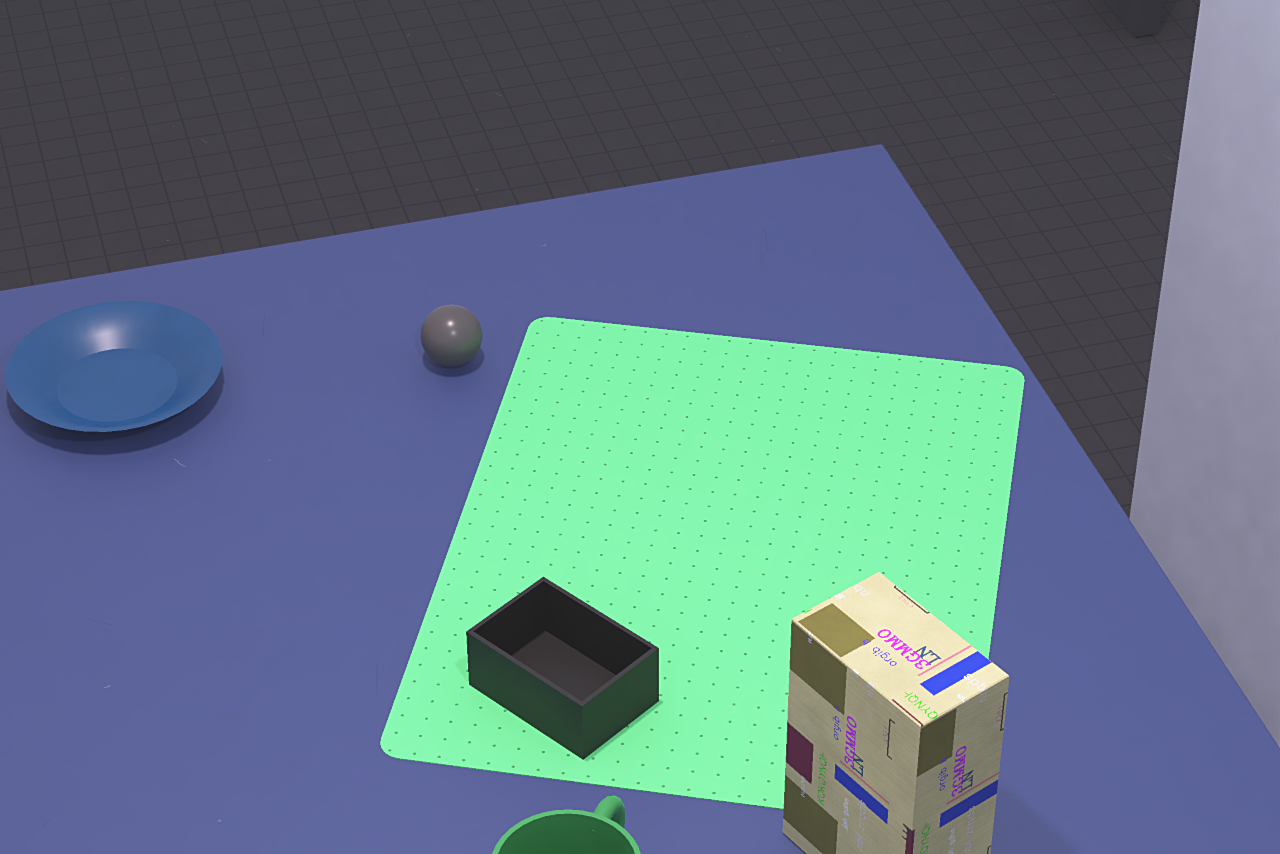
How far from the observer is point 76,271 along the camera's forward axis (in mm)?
3188

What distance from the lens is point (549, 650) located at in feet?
5.751

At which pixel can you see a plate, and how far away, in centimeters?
(113, 366), 197.6 centimeters

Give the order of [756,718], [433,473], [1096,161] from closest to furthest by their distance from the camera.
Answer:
1. [756,718]
2. [433,473]
3. [1096,161]

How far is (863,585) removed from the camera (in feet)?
5.099

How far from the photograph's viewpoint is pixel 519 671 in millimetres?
1686

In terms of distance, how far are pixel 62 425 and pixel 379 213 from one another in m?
1.401

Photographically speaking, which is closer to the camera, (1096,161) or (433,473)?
(433,473)

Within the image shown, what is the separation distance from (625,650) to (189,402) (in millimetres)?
386

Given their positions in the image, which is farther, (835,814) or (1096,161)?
(1096,161)

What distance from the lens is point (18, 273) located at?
10.451ft

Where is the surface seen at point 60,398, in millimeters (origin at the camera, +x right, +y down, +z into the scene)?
(-394, -19, 1949)

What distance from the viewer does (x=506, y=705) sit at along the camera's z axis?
171.5 centimetres

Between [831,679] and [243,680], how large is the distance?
40.4 cm

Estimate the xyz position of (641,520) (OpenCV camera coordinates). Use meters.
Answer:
(0.001, 0.060, 1.853)

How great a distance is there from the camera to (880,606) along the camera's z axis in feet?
5.055

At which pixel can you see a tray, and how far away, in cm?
(563, 667), 174.1 cm

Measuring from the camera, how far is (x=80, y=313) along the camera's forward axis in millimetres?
1998

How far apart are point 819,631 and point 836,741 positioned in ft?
0.214
